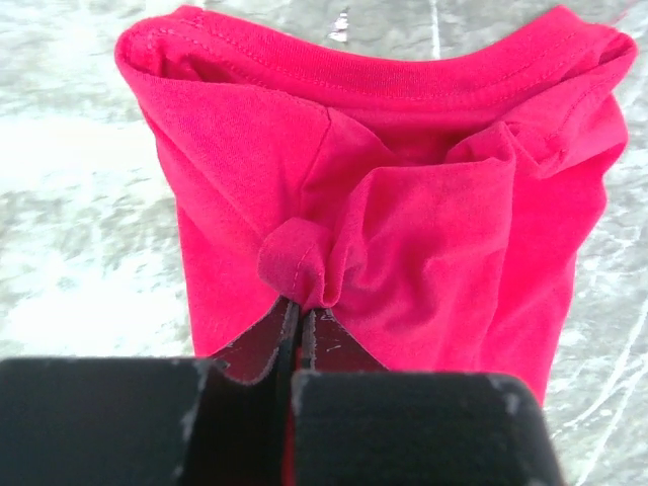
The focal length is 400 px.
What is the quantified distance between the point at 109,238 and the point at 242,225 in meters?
0.061

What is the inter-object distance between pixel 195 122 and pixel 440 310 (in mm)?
129

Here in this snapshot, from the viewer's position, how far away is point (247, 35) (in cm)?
15.6

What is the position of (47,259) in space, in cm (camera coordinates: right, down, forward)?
(-11.9, 0.6, 16.9)

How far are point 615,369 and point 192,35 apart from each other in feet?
1.038

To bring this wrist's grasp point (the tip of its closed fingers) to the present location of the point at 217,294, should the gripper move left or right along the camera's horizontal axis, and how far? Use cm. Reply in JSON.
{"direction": "left", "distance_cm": 4.1}

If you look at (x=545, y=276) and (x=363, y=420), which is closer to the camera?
(x=363, y=420)

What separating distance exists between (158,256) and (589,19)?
0.238 meters

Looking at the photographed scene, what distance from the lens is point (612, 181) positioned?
0.732 ft

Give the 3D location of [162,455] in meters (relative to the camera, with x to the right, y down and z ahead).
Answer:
(-0.012, 0.016, 0.030)

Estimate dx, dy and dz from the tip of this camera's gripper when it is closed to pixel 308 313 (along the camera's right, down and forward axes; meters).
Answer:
(0.002, 0.001, -0.037)

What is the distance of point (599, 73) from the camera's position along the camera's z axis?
0.182 meters

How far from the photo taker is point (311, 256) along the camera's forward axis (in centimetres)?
13.6

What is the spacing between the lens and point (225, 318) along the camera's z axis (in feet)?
0.587

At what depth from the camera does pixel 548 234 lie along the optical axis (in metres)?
0.201

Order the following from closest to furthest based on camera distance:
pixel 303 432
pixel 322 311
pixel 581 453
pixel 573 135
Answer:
pixel 303 432, pixel 322 311, pixel 573 135, pixel 581 453

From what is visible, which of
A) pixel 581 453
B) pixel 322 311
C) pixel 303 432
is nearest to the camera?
pixel 303 432

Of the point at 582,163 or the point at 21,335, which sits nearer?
the point at 21,335

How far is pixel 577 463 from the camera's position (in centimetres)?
28.0

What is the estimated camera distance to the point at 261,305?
176 mm

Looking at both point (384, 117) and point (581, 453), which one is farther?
point (581, 453)

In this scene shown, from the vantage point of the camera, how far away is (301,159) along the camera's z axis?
16.5 centimetres

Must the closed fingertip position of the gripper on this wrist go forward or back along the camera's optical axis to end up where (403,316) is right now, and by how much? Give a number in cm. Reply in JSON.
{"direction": "forward", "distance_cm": 2.5}

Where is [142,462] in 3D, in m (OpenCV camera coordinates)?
(-0.013, 0.016, 0.029)

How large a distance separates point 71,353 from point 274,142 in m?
0.136

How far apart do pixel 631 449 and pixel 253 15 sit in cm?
37.5

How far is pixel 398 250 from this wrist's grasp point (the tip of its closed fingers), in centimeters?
4.6
